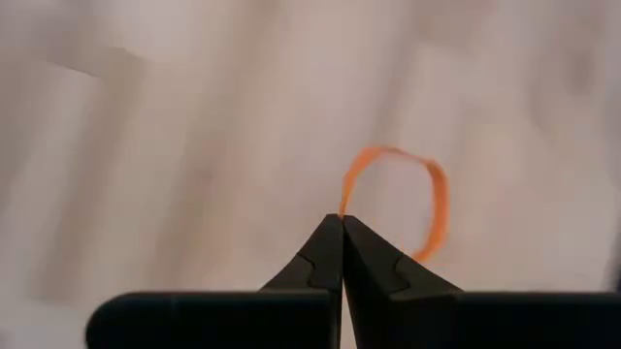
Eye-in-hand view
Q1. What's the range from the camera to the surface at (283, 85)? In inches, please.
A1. About 9 in

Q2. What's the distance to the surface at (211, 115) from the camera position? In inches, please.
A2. About 9 in

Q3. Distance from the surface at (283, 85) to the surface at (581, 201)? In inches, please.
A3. About 10 in

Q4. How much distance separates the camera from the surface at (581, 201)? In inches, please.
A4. About 10 in

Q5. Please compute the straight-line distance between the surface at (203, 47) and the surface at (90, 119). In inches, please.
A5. About 4 in

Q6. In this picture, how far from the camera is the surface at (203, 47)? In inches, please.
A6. About 9 in

